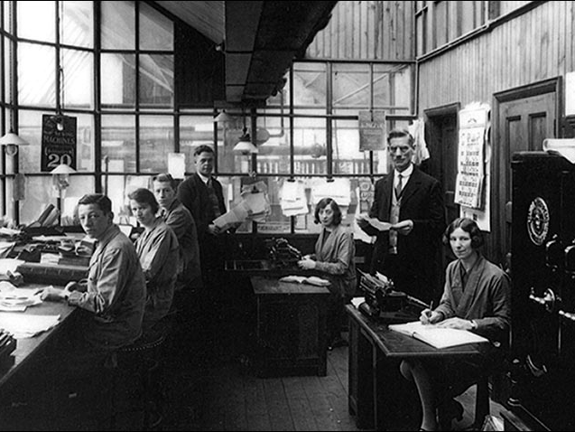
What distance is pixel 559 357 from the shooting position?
2041 mm

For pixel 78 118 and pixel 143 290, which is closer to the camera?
pixel 143 290

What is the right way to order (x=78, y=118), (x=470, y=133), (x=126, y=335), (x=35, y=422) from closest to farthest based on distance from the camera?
(x=35, y=422) → (x=126, y=335) → (x=470, y=133) → (x=78, y=118)

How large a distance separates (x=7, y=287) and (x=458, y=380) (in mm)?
2148

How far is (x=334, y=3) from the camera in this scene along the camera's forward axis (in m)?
2.19

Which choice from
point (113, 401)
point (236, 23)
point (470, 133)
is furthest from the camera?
point (470, 133)

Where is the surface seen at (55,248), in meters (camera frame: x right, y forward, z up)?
(-1.38, 4.04, -0.19)

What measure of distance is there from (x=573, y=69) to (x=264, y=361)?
92.1 inches

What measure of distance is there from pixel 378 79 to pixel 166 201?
2.35 m

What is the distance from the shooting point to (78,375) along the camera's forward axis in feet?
9.04

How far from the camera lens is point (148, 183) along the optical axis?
18.4ft

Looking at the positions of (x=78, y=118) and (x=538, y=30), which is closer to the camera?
(x=538, y=30)

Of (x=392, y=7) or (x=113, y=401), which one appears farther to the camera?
(x=392, y=7)

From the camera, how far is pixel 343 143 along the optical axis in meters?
5.69

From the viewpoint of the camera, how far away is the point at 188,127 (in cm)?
564

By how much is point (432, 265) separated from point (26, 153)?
9.99 feet

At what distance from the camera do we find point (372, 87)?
564cm

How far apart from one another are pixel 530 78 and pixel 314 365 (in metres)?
2.09

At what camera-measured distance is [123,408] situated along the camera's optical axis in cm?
210

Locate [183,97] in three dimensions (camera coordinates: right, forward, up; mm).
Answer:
(-857, 5612, 980)

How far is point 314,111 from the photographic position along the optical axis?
5651mm

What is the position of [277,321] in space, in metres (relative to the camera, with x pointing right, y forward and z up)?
(-0.06, 4.18, -0.65)

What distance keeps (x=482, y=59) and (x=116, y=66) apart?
10.1 ft
